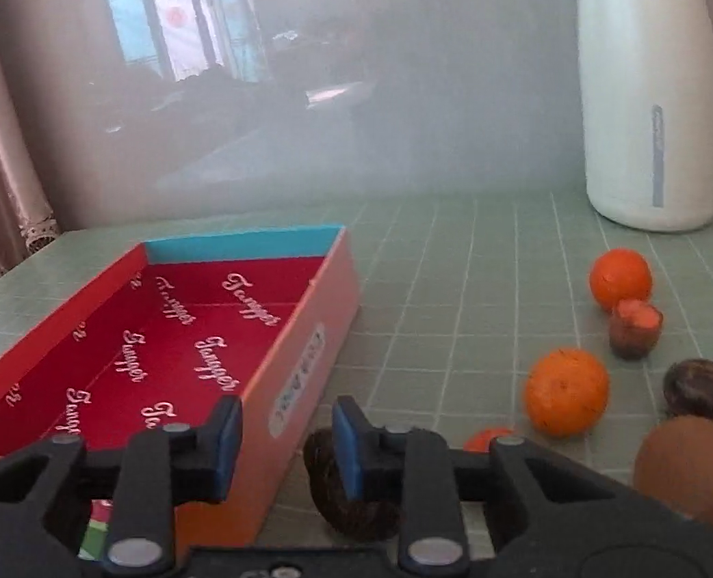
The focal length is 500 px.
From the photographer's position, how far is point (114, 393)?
0.942 feet

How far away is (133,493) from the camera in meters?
0.067

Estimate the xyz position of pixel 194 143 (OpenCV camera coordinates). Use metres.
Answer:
(-0.195, -0.180, 0.584)

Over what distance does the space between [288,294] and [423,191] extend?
0.244m

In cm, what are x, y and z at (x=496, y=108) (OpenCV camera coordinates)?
(14.2, -17.6, 46.8)

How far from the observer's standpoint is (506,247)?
0.381 metres

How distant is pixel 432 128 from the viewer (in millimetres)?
498

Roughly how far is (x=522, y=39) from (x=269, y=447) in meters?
0.426

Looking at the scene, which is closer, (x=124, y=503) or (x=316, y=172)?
(x=124, y=503)

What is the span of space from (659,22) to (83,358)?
0.467m

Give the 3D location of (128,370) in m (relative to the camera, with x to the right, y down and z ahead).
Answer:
(-0.149, 0.055, 0.309)

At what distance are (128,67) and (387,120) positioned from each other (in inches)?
13.33

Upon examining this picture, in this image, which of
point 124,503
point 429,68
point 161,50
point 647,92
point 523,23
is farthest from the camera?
point 161,50

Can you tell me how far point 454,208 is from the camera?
461 millimetres

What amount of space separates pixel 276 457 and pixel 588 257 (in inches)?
10.38

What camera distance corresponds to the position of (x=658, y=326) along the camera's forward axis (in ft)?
0.747

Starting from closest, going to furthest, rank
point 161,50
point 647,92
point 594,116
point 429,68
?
point 647,92 → point 594,116 → point 429,68 → point 161,50

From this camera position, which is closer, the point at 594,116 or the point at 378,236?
the point at 594,116

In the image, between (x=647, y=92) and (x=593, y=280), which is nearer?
(x=593, y=280)

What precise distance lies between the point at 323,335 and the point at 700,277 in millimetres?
258

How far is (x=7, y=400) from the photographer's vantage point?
234mm

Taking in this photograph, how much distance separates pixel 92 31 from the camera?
1.778 feet

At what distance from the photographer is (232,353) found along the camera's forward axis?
12.21 inches
